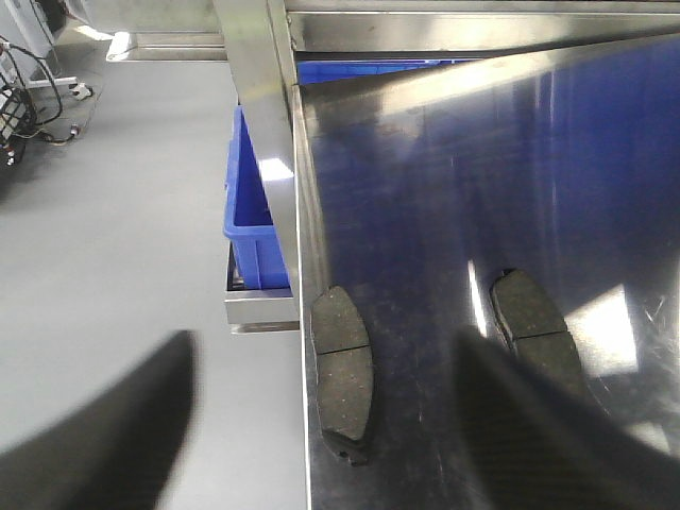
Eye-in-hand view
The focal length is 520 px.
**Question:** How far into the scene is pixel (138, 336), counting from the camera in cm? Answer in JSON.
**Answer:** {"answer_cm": 133.2}

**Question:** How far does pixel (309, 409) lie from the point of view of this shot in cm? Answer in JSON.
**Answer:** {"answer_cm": 29.6}

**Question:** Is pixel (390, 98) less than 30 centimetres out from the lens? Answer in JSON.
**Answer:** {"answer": false}

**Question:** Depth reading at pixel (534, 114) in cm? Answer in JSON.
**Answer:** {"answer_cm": 46.1}

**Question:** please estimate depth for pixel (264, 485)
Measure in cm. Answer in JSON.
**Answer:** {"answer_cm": 106.0}

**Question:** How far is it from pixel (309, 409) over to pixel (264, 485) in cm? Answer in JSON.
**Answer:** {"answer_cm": 87.4}

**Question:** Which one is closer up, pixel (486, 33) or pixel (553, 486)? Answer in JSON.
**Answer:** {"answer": "pixel (553, 486)"}

